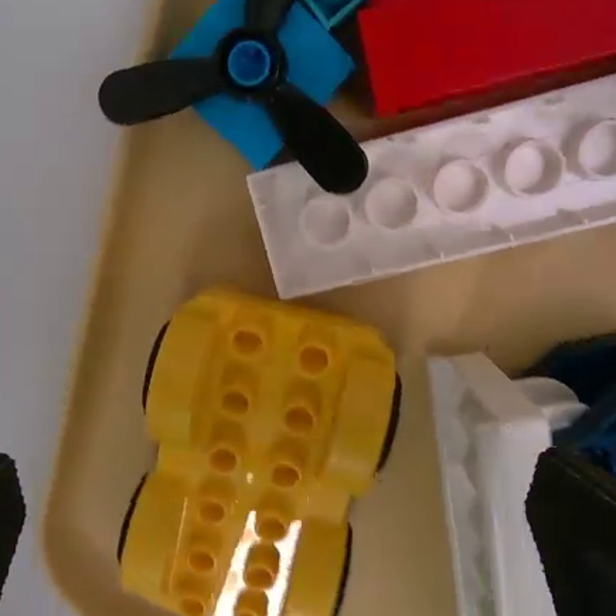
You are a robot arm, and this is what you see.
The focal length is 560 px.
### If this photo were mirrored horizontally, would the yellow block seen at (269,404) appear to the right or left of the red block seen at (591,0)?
right

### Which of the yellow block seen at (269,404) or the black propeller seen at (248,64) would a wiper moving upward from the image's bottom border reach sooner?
the yellow block

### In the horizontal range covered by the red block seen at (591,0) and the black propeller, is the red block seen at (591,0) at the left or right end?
right

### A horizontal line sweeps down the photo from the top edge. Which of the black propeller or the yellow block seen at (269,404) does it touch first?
the black propeller

